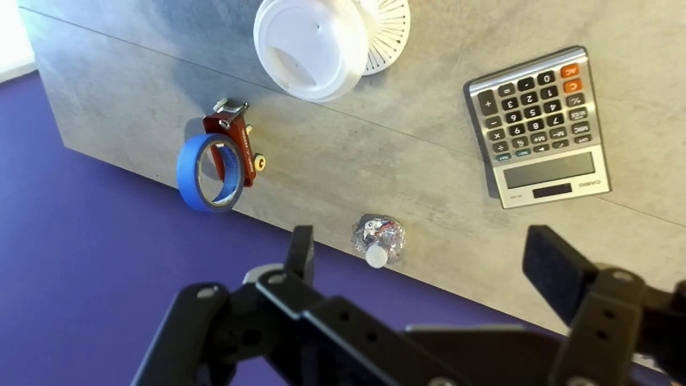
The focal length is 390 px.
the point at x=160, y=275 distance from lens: 56.9 cm
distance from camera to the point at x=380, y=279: 58.2 cm
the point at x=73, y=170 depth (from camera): 65.4 cm
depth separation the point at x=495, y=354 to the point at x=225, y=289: 2.3 cm
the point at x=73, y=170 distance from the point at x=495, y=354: 75.0 cm
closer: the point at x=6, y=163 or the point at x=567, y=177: the point at x=567, y=177
